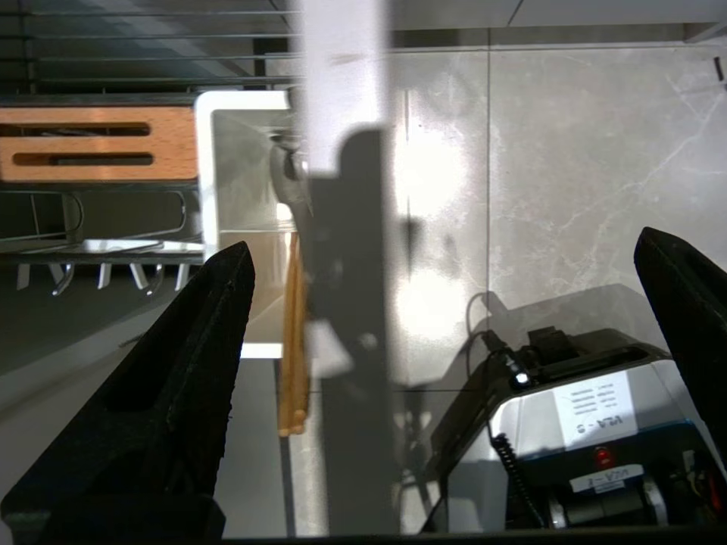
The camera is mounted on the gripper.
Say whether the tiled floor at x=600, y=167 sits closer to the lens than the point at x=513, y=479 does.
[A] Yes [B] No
[B]
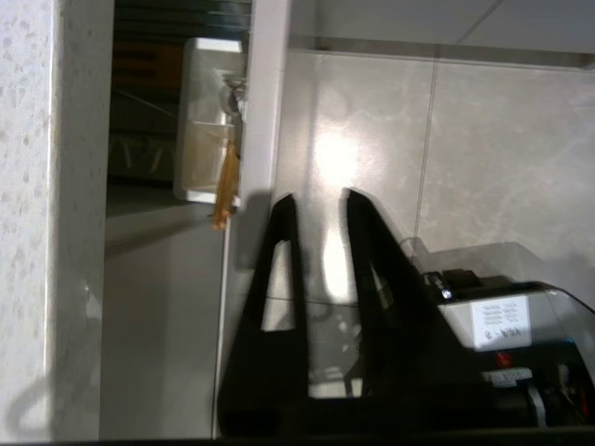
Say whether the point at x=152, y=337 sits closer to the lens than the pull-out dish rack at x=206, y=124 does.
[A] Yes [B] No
[A]
